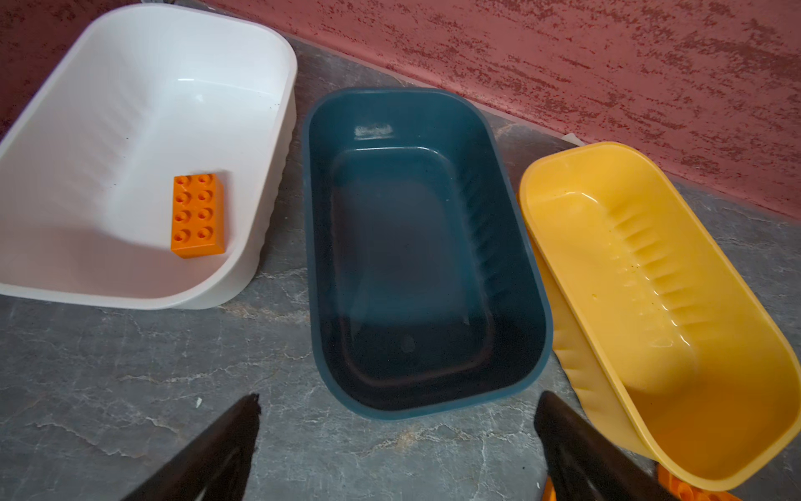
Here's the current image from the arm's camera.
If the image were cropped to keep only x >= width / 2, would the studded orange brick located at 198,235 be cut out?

yes

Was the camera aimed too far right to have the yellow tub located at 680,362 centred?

no

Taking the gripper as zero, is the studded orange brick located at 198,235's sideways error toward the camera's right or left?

left

